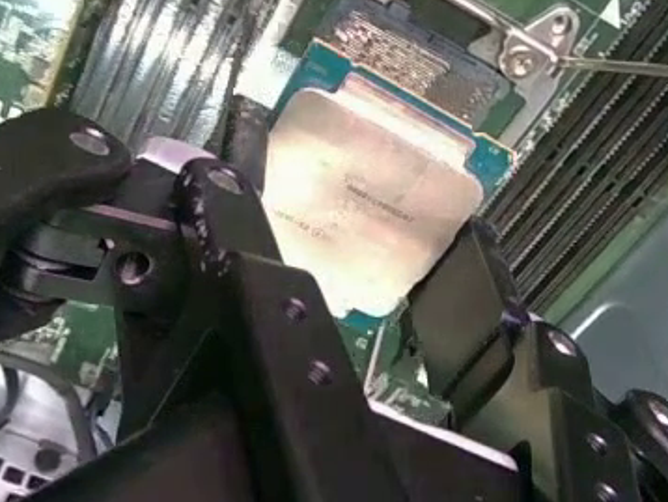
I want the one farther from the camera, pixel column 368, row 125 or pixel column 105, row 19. pixel column 105, row 19
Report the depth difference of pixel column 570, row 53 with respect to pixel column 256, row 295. 11.2 centimeters
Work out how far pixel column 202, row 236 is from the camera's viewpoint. 9.9 centimeters
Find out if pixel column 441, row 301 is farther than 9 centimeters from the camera yes
